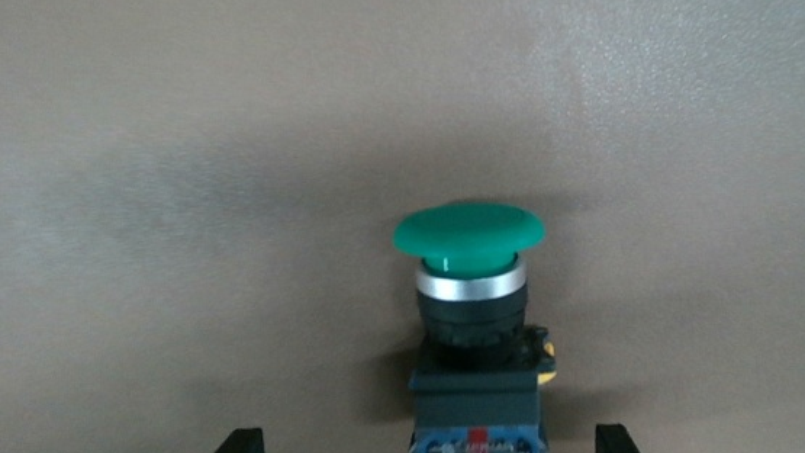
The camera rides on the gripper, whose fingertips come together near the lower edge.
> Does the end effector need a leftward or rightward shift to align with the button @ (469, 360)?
right
